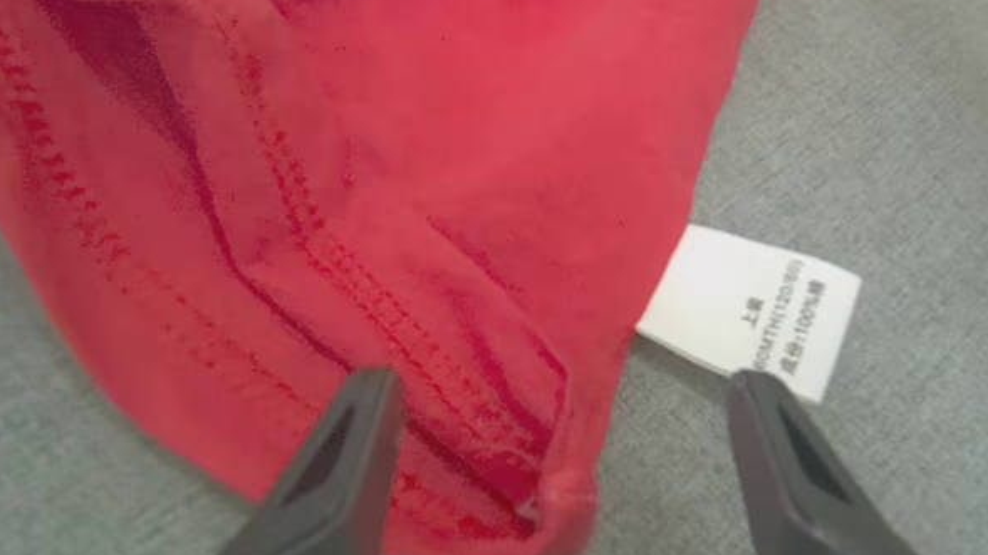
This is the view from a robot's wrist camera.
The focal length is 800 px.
Input: How wide does the label measure (centimeters)? Just the number.
Output: 3.1
Input: Where along the depth axis is the label, counting from the camera (centimeters)? Just the number.
Output: 13.1
Input: Give the depth of the bundled jersey at (150, 2) relative to the camera. Measure in centimeters. Just the number.
Output: 11.4
